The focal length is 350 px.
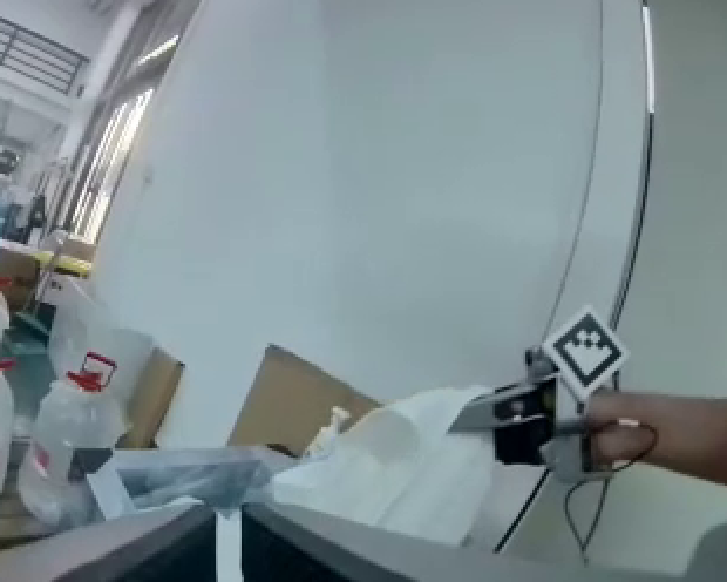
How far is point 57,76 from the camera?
159.85 inches

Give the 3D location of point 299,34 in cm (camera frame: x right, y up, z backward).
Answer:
(-18.7, 107.0, -132.6)

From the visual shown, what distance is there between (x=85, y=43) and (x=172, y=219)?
6233 mm

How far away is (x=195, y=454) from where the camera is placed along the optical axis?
57.4 cm

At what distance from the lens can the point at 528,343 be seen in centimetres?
70.7

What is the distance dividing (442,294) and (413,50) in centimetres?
74.3

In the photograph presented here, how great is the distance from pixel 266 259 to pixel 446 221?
545 mm

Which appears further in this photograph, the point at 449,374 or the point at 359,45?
the point at 359,45

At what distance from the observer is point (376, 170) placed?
0.98 m

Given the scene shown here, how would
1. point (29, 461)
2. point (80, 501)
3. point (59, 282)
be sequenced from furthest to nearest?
1. point (59, 282)
2. point (29, 461)
3. point (80, 501)

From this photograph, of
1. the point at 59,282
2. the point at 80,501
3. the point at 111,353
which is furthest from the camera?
the point at 59,282

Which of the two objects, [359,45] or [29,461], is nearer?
[29,461]

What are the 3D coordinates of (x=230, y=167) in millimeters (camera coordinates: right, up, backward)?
(-496, 505, -1318)

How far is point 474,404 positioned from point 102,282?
2.12m

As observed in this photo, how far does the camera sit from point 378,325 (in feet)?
2.83

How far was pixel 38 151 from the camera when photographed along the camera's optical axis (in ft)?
13.56

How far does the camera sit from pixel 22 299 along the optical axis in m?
1.71

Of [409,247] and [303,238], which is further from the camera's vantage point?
[303,238]

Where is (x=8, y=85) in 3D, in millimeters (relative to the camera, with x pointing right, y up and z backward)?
(-5281, 3678, -3409)

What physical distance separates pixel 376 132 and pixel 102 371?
111.8 cm

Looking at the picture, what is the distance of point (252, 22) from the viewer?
1.57m

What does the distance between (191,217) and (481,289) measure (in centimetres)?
117.1

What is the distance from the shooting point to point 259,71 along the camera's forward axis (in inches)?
55.23
